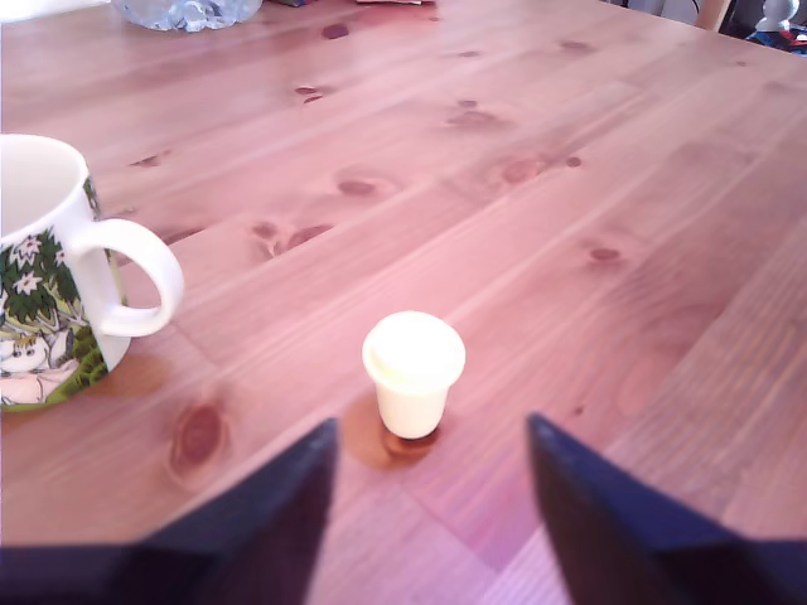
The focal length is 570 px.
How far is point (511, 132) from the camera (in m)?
0.415
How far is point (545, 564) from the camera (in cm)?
18.9
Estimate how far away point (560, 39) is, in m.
0.562
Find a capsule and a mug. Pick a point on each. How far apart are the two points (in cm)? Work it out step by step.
Capsule: pixel (414, 373), depth ~ 19.3 cm
Mug: pixel (52, 271), depth ~ 19.2 cm
Difference in the image plane ~ 12.6 cm
Depth difference = 19.3 - 19.2 = 0.1 cm
Straight-line distance = sqrt(difference in the image plane**2 + depth difference**2) = sqrt(12.6**2 + 0.1**2) = 12.6 cm
